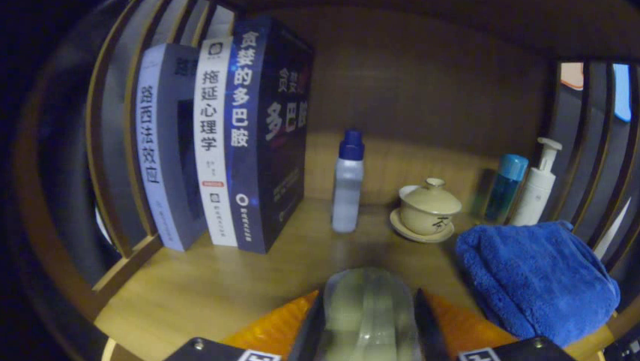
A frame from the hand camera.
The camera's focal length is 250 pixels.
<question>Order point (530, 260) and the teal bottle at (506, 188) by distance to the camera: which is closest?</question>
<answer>point (530, 260)</answer>
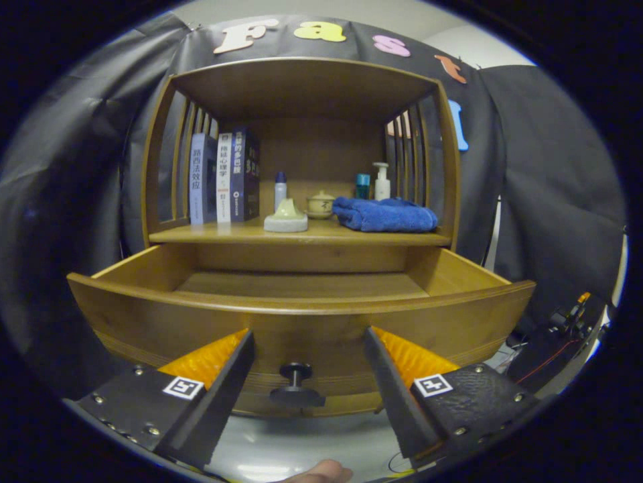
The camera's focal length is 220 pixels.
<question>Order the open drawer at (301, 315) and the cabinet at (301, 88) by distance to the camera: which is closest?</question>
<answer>the open drawer</answer>
